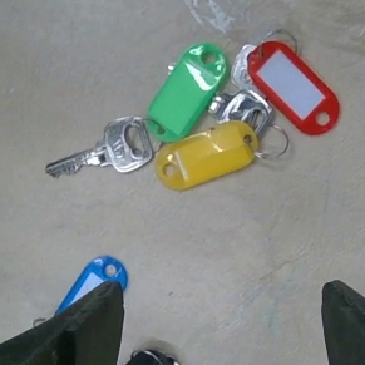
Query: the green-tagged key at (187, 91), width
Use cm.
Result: 2
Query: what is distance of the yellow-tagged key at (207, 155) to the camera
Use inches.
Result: 9
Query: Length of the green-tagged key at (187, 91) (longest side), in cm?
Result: 5
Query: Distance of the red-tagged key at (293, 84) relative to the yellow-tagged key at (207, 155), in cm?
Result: 5
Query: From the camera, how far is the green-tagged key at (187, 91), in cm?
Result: 22
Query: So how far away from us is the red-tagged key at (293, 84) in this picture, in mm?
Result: 219
